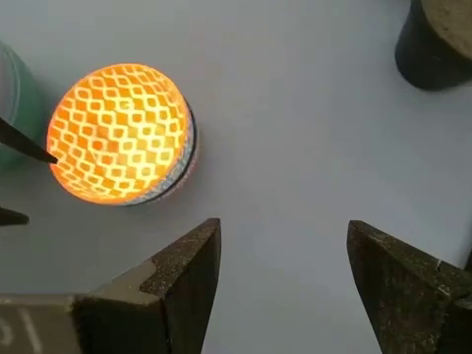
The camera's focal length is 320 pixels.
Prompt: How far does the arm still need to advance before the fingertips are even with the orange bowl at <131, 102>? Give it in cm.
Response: 18.7 centimetres

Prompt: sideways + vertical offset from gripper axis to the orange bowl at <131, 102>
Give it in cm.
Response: left 12.0 centimetres / up 2.0 centimetres

